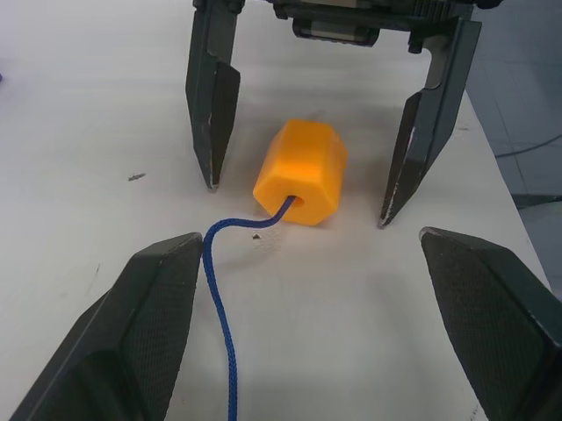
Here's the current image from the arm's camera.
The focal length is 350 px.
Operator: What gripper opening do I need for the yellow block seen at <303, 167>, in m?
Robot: Roughly 0.030 m.
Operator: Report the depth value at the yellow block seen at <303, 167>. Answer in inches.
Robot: Roughly 4.7 in.
